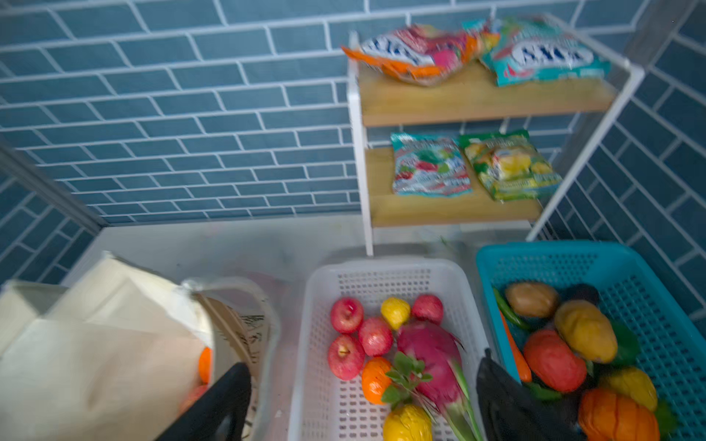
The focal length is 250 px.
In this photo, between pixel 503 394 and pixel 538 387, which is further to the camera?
pixel 538 387

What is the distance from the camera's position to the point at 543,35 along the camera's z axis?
30.7 centimetres

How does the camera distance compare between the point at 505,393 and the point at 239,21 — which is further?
the point at 239,21

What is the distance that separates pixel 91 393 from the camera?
0.326m

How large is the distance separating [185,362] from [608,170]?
2.756 feet

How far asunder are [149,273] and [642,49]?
2.425 feet

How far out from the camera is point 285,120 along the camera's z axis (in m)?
0.505

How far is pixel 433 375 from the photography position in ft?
1.140

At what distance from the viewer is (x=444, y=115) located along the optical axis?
11.17 inches

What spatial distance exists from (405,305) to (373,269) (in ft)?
0.267

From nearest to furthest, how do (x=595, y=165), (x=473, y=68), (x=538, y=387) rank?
(x=473, y=68) → (x=538, y=387) → (x=595, y=165)

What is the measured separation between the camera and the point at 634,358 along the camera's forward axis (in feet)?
1.243

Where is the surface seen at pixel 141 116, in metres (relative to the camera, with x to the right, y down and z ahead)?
(-0.436, -0.212, 0.498)

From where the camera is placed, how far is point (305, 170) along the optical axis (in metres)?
0.596

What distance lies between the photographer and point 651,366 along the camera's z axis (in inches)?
14.87

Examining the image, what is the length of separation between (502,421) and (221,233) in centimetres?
70.4

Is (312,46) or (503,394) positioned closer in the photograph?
(503,394)

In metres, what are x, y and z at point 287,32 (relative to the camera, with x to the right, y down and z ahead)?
(-0.113, -0.293, 0.396)

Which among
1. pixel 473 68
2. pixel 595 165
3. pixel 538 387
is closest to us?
pixel 473 68

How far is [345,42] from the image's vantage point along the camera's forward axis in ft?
1.330

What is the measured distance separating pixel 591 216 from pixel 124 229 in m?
1.148

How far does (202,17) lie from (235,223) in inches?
16.55

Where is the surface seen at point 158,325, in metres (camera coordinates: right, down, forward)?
(-0.259, 0.117, 0.323)
